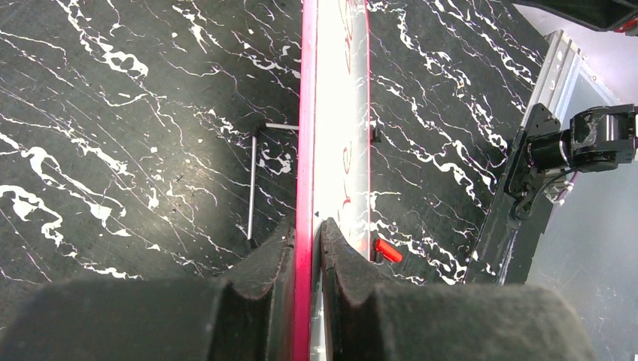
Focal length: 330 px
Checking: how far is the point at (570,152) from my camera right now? 49.2 centimetres.
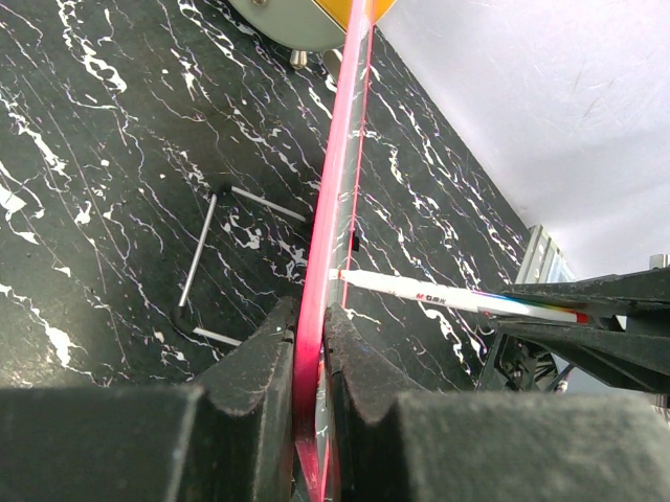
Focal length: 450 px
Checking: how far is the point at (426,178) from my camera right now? 69.6 centimetres.
